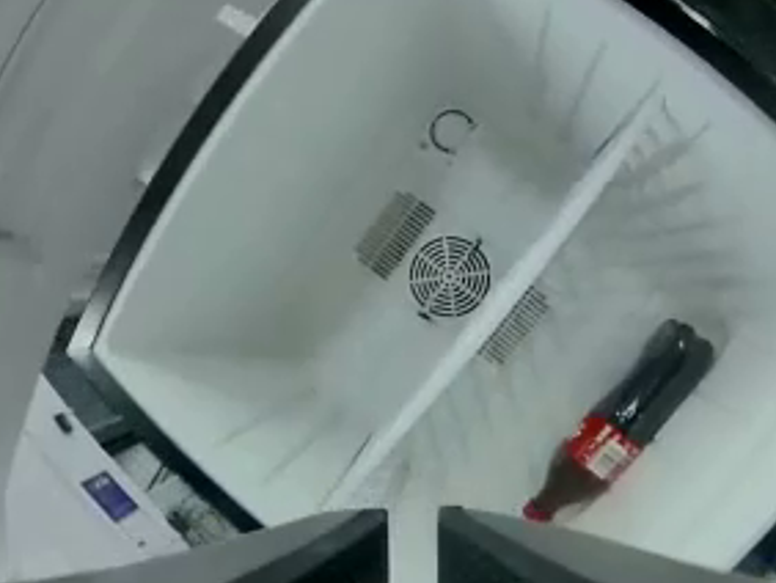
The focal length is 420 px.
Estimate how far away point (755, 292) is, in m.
0.296
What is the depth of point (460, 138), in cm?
39.4
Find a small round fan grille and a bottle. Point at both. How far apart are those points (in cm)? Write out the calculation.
Small round fan grille: at (452, 276), depth ≈ 40.1 cm
Bottle: at (623, 413), depth ≈ 34.3 cm
Offset across the image ≈ 19.5 cm
Depth offset = 40.1 - 34.3 = 5.8 cm
Total distance = √(offset across the image² + depth offset²) = √(19.5² + 5.8²) = 20.3 cm
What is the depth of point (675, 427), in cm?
32.5
